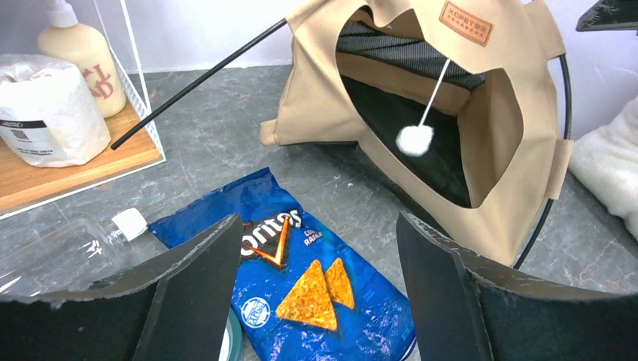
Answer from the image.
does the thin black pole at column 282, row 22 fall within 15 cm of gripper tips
no
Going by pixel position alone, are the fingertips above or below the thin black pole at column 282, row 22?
below
